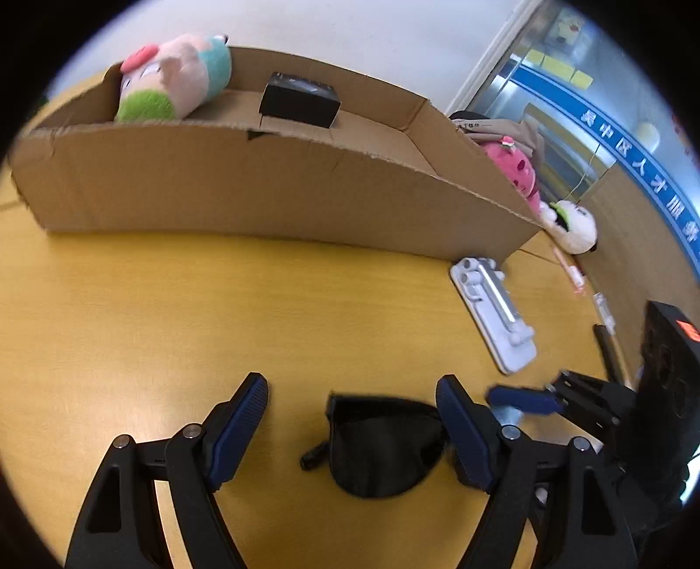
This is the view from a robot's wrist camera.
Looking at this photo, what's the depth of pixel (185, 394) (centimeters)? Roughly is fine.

10 centimeters.

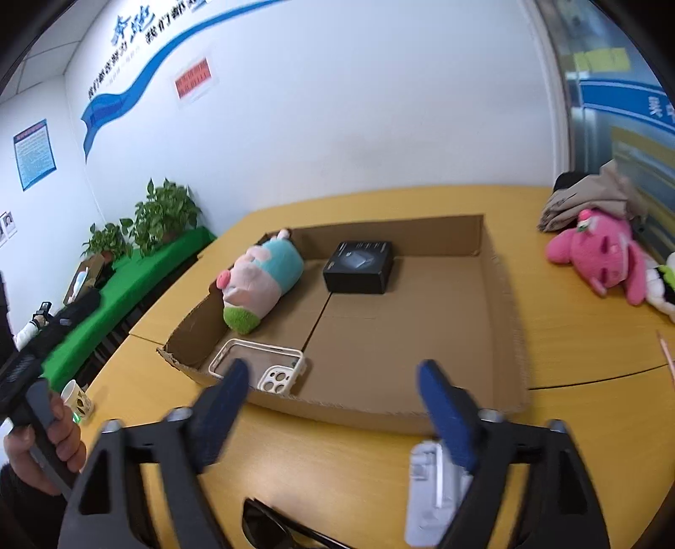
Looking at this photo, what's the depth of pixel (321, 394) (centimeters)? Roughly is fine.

29 centimeters.

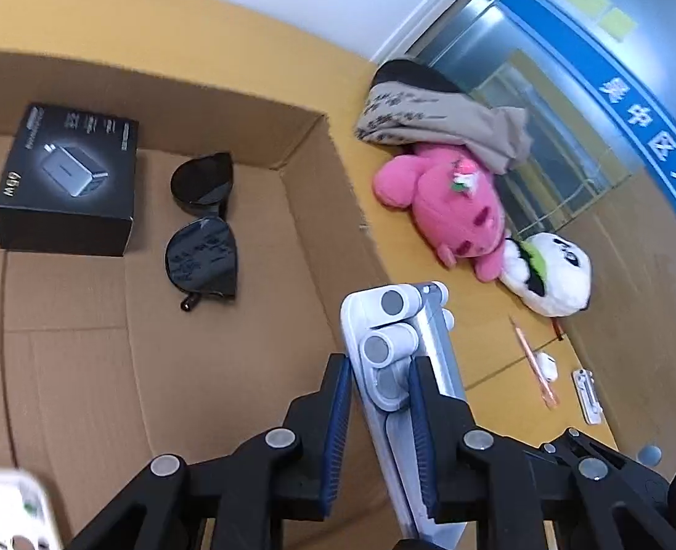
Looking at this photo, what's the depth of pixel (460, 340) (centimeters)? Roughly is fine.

43 centimeters.

